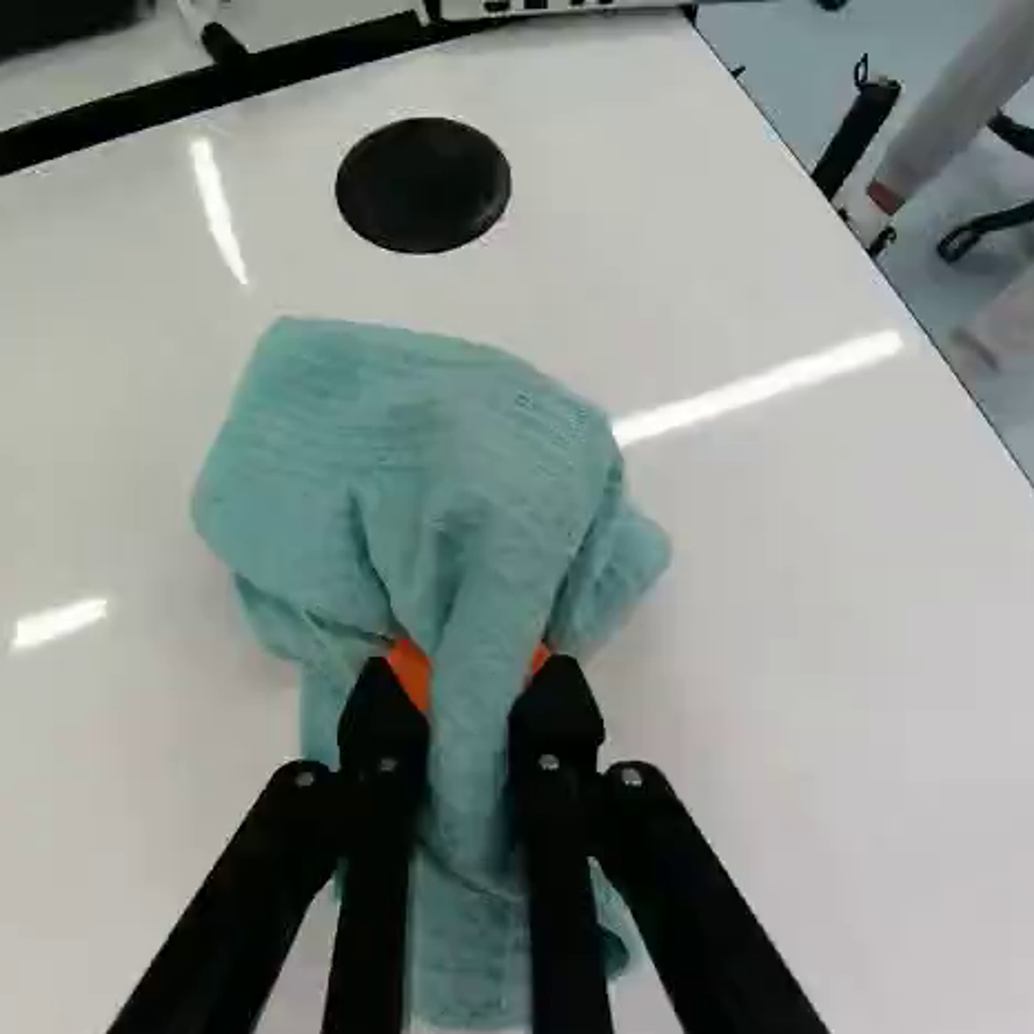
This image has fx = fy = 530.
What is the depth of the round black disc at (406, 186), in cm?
27.6
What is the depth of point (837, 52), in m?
1.39
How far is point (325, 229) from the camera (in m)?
0.27
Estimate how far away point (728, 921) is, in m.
0.09
